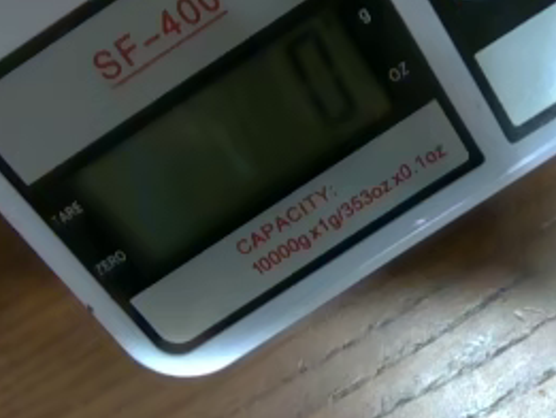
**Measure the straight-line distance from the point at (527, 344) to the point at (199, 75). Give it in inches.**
3.3 in

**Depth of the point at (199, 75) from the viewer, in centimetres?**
12.0 cm

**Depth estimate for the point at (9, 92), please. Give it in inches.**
4.8 in

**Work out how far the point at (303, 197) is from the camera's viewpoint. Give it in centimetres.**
12.4 cm

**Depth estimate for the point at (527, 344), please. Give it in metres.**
0.140 m

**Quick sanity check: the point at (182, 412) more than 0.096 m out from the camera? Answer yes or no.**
yes

